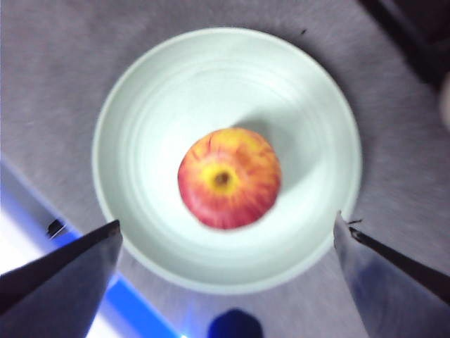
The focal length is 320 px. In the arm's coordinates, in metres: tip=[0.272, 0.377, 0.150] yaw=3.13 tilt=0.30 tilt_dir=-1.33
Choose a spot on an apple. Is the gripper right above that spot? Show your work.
Apple: pixel (230, 172)
Spot straight below the gripper: (237, 202)
Error right in the picture ≈ -0.004 m
Error up in the picture ≈ 0.019 m
Picture right, in the arm's axes = (cos(yaw), sin(yaw)) = (cos(3.13), sin(3.13)) = (-1.000, 0.012)
Picture up, in the arm's axes = (-sin(yaw), cos(yaw)) = (-0.012, -1.000)
Move = error right × picture right + error up × picture up = -0.004 × (-1.000, 0.012) + 0.019 × (-0.012, -1.000) = (0.004, -0.019) m
Target = tip + move = (0.272, 0.377) + (0.004, -0.019) = (0.276, 0.358) m
Length of the move = √(0.004² + (-0.019)²) = 0.019 m
Lined up (within 0.02 m)? 0.019 < 0.02, so yes
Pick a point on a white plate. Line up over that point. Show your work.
White plate: pixel (205, 81)
Spot straight below the gripper: (237, 202)
Error right in the picture ≈ -0.029 m
Error up in the picture ≈ 0.085 m
Picture right, in the arm's axes = (cos(yaw), sin(yaw)) = (cos(3.13), sin(3.13)) = (-1.000, 0.012)
Picture up, in the arm's axes = (-sin(yaw), cos(yaw)) = (-0.012, -1.000)
Move = error right × picture right + error up × picture up = -0.029 × (-1.000, 0.012) + 0.085 × (-0.012, -1.000) = (0.028, -0.085) m
Target = tip + move = (0.272, 0.377) + (0.028, -0.085) = (0.300, 0.292) m
Length of the move = √(0.028² + (-0.085)²) = 0.089 m
Lined up before moving (within 0.02 m)? 0.089 ≥ 0.02, so no
